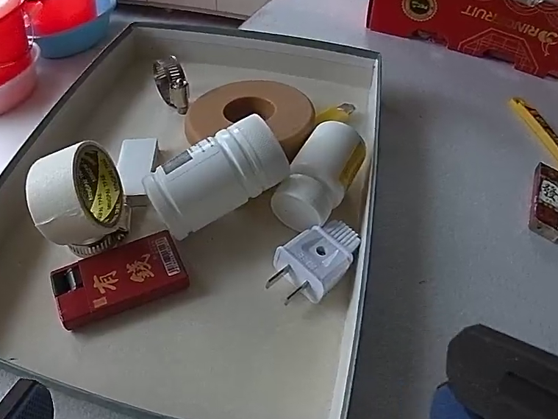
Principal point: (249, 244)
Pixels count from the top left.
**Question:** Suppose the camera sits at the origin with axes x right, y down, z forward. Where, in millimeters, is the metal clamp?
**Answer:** -47, -119, 291

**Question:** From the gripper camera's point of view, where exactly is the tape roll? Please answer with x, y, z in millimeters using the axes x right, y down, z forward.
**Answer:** -77, -27, 195

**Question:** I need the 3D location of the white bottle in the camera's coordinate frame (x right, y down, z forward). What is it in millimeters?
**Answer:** 43, -43, 234

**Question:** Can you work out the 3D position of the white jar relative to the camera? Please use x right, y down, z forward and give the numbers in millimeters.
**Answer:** -12, -34, 218

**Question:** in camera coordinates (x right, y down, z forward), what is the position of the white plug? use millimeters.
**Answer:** 37, 3, 223

